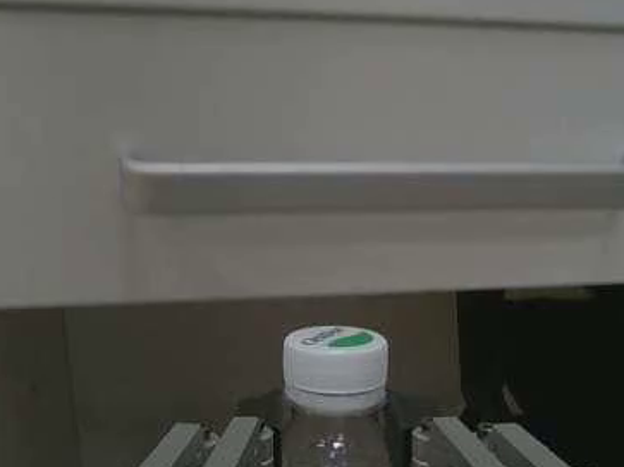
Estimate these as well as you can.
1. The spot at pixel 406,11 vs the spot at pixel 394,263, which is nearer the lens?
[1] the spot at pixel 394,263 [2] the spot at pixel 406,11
[2]
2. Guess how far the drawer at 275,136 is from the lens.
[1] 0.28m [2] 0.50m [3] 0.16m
[1]
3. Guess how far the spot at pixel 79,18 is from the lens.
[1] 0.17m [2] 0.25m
[2]
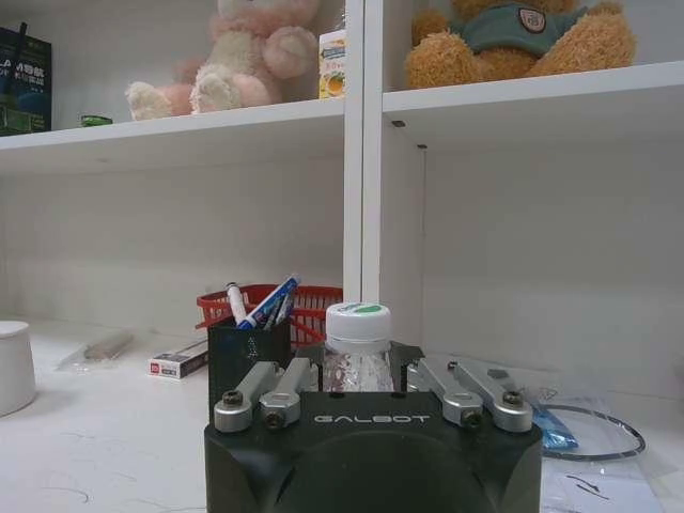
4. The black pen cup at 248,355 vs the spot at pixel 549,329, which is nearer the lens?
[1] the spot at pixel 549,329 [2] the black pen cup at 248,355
[2]
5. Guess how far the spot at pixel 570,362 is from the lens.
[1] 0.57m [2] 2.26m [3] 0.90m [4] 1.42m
[1]
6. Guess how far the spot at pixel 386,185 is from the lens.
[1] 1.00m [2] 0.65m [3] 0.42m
[3]
